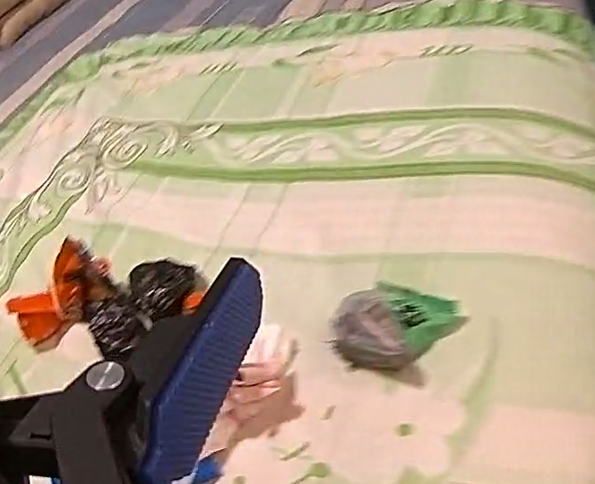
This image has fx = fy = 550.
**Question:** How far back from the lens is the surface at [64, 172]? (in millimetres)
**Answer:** 721 millimetres

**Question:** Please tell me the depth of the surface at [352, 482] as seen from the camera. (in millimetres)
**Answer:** 306 millimetres

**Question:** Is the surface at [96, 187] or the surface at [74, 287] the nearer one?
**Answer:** The surface at [74, 287]

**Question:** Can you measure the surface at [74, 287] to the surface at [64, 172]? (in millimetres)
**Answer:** 297 millimetres

